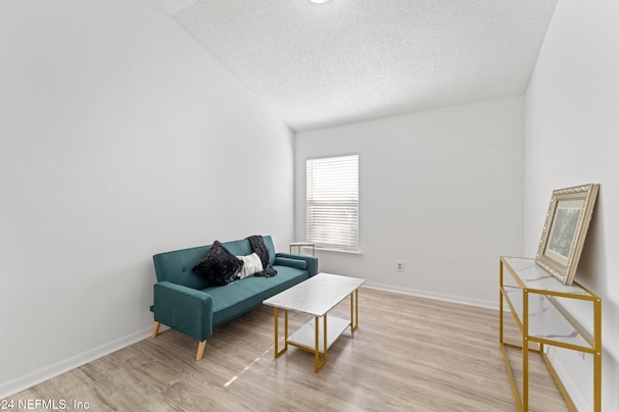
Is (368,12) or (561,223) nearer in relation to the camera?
(561,223)

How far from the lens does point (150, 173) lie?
244 cm

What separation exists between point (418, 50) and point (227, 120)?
90.7 inches

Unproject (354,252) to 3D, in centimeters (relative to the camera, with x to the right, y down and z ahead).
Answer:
(71, 72, 391)

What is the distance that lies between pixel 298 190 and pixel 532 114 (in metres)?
3.18

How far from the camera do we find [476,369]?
1.92 m

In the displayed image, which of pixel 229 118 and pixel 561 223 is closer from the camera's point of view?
pixel 561 223

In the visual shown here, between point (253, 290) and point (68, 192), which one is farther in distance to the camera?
point (253, 290)

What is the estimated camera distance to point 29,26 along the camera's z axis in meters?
1.72

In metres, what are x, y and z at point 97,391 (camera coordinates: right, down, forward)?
(-1.45, 1.26, 1.67)

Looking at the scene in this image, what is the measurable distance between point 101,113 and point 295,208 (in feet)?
9.83

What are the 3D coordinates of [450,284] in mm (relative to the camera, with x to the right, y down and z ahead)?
(1823, 1007, 3267)

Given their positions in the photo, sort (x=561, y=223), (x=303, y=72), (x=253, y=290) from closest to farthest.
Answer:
(x=561, y=223), (x=253, y=290), (x=303, y=72)

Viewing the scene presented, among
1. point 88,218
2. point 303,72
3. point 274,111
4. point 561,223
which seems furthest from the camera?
point 274,111

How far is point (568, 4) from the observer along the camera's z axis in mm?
1695

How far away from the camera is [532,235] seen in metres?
2.52

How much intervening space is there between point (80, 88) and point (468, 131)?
13.2 feet

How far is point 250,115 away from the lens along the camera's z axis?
3.56 metres

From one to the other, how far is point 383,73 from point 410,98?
58cm

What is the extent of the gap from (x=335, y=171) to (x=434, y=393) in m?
3.08

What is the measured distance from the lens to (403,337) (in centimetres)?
240

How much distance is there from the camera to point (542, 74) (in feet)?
7.30

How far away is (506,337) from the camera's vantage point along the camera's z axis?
7.87 ft
